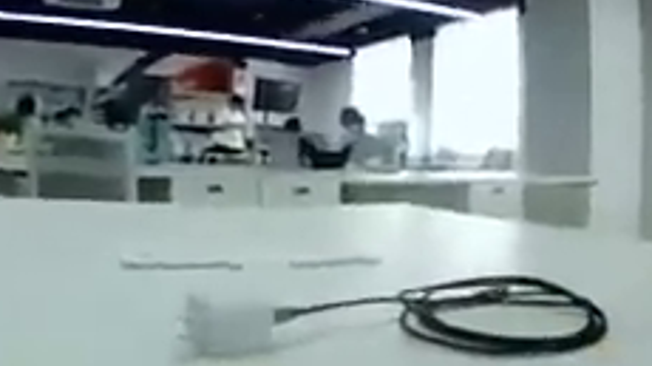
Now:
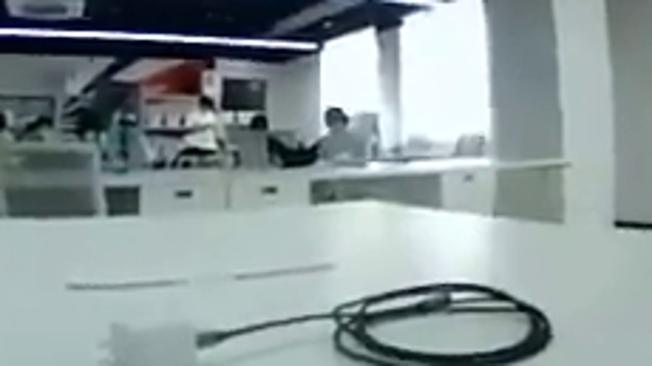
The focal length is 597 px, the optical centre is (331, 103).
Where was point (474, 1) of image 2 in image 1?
[510, 15]
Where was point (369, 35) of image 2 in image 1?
[403, 44]
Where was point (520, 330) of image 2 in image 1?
[578, 321]
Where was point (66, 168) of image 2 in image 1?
[97, 157]
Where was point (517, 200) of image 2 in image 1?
[546, 214]
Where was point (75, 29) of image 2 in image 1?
[109, 21]
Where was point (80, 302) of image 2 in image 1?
[136, 279]
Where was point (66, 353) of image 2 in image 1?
[132, 325]
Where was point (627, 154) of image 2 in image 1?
out of view
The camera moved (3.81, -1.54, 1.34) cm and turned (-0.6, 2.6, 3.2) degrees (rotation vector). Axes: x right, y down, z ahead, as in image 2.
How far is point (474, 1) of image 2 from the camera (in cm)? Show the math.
In image 1: (510, 15)
Lens distortion: too large to triangulate
Depth by eye ~ 589.5 cm
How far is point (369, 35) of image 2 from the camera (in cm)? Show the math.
In image 1: (403, 44)
Lens distortion: small
With the camera's turn undone = (403, 44) rotated by (0.6, -2.6, -3.2) degrees = (372, 35)
Disparity in x = 372 - 369 = 3 px, too small to triangulate
Depth by eye ~ 634.4 cm
